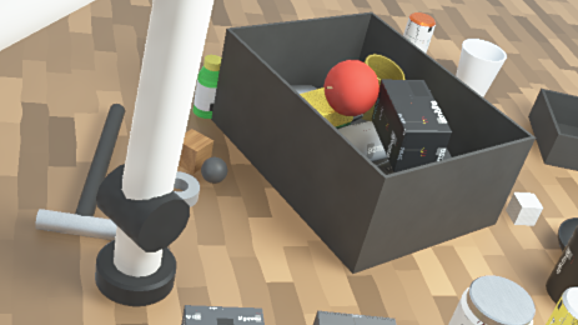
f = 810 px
* **more distant: point (x=529, y=114) or the block at (x=195, y=150):** point (x=529, y=114)
* **more distant: point (x=480, y=68) or point (x=117, y=291):** point (x=480, y=68)
* **more distant: point (x=277, y=176) or point (x=402, y=14):** point (x=402, y=14)
* **more distant: point (x=154, y=138) or point (x=446, y=305):** point (x=446, y=305)
